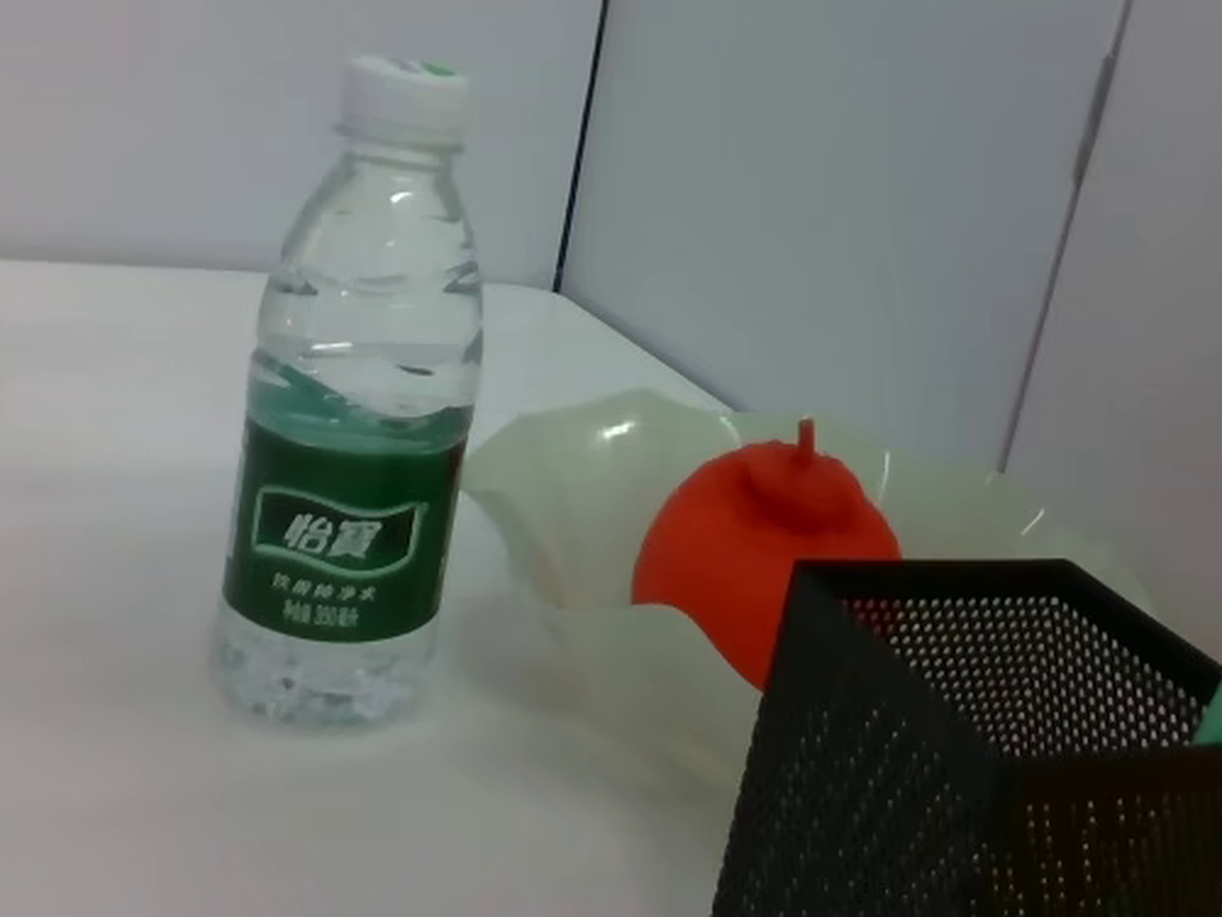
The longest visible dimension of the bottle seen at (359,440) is 179 mm.
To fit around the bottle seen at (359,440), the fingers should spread 58 mm.
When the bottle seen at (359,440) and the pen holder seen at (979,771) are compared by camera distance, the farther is the bottle.
